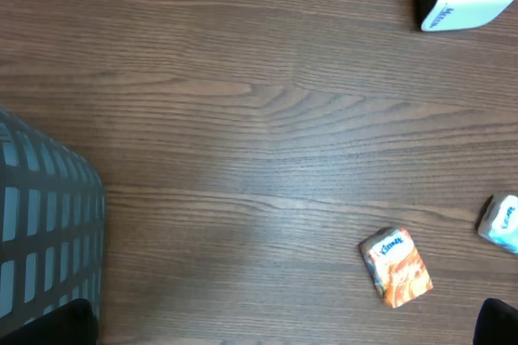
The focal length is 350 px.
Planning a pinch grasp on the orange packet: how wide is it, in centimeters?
5.4cm.

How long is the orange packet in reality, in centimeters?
7.9cm.

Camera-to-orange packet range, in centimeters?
37.5cm.

